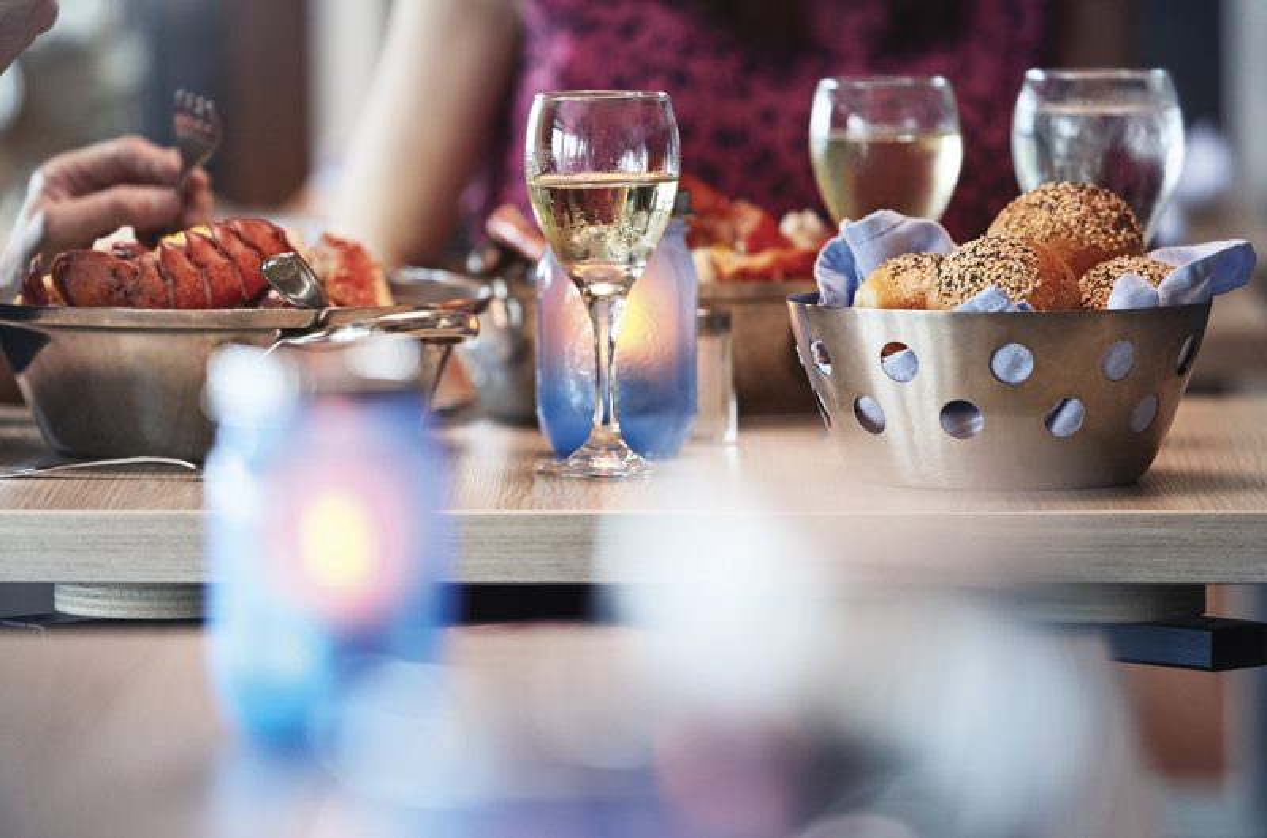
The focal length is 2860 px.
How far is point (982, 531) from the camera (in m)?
1.349
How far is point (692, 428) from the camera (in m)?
1.603
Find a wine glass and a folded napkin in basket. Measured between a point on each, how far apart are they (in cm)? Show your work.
Wine glass: at (604, 227), depth ≈ 141.7 cm
Folded napkin in basket: at (1017, 361), depth ≈ 137.1 cm
Offset across the image ≈ 21.0 cm
Depth offset = 141.7 - 137.1 = 4.6 cm
Total distance = √(offset across the image² + depth offset²) = √(21.0² + 4.6²) = 21.5 cm
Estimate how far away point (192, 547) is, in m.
1.376
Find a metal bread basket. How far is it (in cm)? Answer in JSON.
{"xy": [1000, 392], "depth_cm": 137.4}
